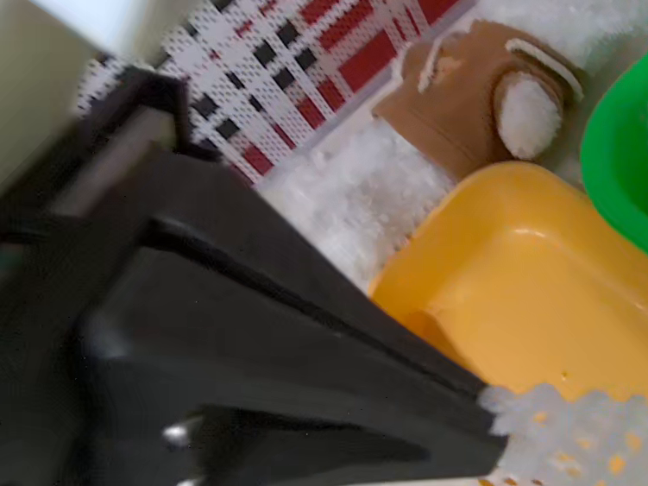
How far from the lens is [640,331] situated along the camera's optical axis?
1.126 feet

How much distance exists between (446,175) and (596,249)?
4.47 inches

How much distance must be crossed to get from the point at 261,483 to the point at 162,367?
0.043m

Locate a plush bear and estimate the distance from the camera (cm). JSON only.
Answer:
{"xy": [476, 107], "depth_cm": 39.6}

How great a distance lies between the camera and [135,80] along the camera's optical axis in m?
0.139

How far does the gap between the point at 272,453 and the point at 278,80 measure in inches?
21.90

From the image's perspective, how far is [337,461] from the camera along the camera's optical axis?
12.4 centimetres

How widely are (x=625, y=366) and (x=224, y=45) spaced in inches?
18.21

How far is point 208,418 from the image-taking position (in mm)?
117

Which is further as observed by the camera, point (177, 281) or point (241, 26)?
point (241, 26)

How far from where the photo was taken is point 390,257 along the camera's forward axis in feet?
1.308

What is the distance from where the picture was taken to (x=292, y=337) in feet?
0.346

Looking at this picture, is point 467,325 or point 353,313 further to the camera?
point 467,325

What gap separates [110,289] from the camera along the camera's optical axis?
0.327ft

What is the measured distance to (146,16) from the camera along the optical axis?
6.5cm

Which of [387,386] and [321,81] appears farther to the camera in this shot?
[321,81]

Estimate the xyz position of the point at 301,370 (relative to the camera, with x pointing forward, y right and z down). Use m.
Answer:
(0.104, -0.003, 0.021)

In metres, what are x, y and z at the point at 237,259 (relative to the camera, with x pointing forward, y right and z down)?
(0.110, -0.015, 0.003)
